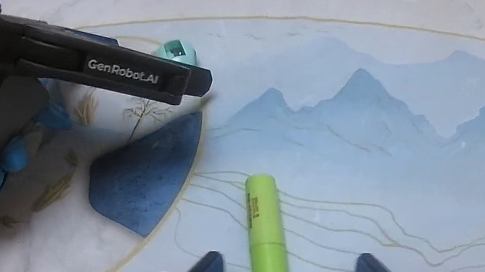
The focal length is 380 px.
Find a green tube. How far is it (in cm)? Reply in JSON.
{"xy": [270, 257], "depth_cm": 17.2}
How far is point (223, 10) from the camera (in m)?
0.317
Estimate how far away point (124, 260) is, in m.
0.188
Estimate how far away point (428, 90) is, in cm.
25.5
